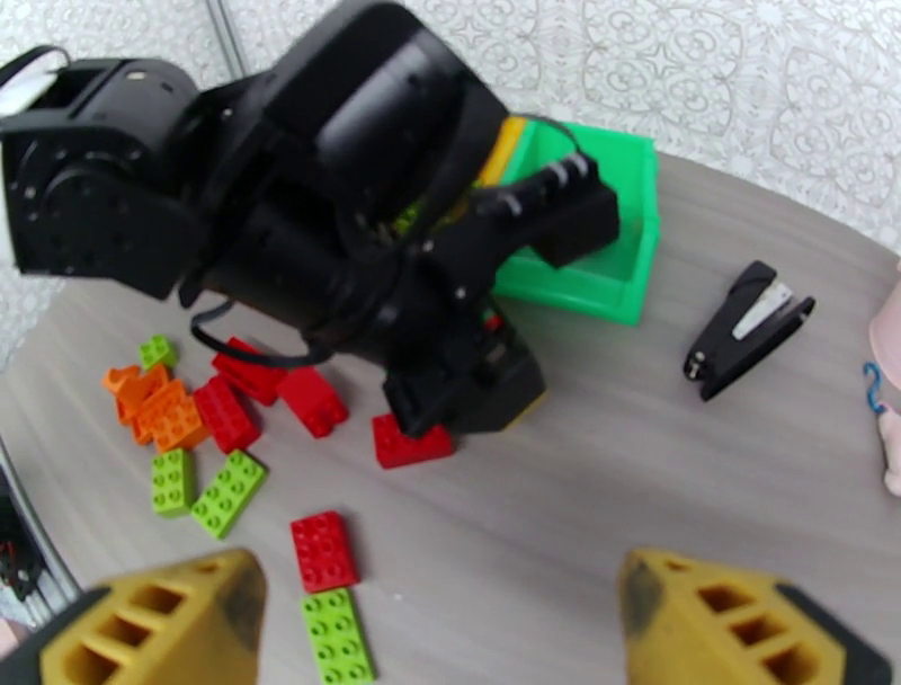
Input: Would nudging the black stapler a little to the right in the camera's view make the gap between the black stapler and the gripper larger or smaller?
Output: larger
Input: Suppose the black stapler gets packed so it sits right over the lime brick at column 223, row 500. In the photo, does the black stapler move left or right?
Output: left
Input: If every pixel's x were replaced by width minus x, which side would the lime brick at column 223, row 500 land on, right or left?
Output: right
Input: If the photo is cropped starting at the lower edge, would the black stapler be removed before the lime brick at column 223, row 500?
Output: no
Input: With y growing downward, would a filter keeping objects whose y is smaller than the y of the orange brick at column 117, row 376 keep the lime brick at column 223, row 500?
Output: no
